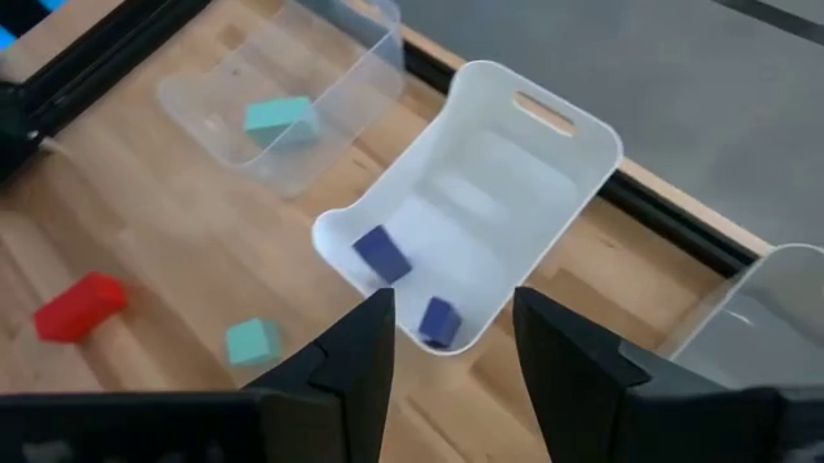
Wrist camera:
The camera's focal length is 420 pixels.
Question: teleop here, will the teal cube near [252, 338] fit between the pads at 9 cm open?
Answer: yes

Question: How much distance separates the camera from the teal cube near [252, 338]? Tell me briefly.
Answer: Measured from the camera, the teal cube near [252, 338] is 32.5 cm away.

